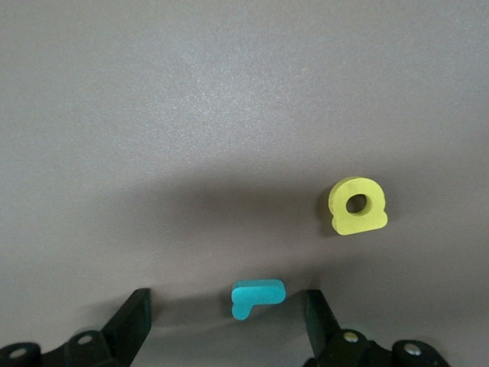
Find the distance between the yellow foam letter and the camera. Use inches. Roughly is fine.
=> 5 inches.
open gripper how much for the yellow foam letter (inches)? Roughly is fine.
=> 1 inch.
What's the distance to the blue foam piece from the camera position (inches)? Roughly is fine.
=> 5 inches.
